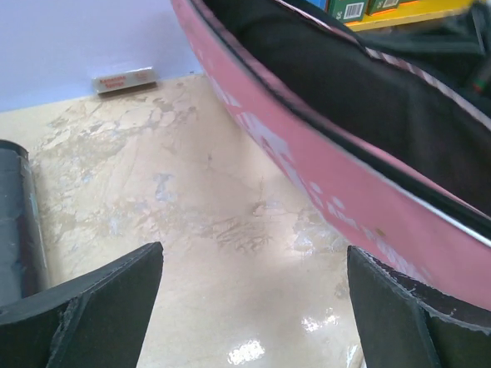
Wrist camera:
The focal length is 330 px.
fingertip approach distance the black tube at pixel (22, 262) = 0.103 m
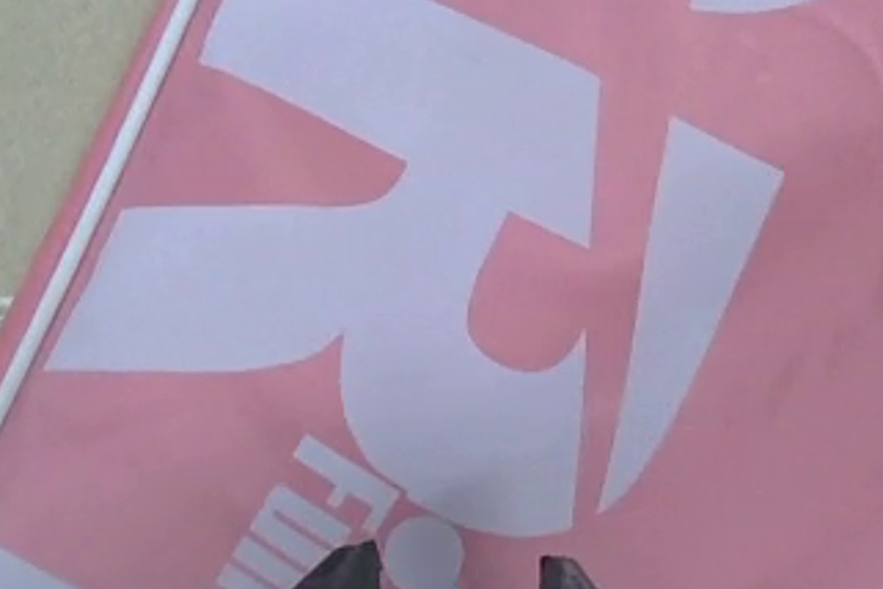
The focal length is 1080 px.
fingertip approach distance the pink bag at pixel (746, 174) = 0.076 m
